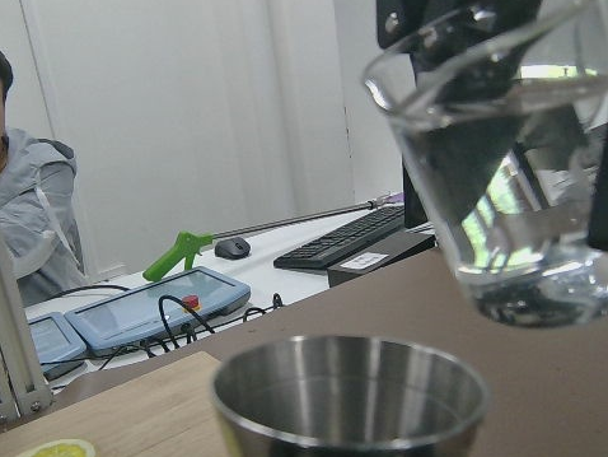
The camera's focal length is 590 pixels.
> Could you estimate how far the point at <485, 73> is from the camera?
17 centimeters
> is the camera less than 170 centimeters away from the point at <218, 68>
Nope
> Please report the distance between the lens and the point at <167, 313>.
102 centimeters
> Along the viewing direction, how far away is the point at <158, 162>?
273 centimeters
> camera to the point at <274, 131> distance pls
273 centimeters
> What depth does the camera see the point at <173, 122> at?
276 centimeters
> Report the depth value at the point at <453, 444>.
20 centimeters
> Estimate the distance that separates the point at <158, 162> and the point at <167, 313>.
182 centimeters
